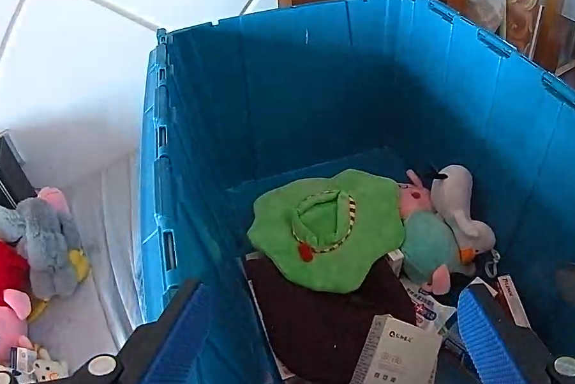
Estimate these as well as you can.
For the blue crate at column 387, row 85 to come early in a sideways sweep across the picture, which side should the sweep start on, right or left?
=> Right.
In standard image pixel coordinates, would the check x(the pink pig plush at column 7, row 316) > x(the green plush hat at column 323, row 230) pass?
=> No.
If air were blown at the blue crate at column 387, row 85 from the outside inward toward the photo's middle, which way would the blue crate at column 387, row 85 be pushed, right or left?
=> Left.
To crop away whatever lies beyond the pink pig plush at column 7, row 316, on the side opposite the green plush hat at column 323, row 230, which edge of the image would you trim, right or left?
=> Left.
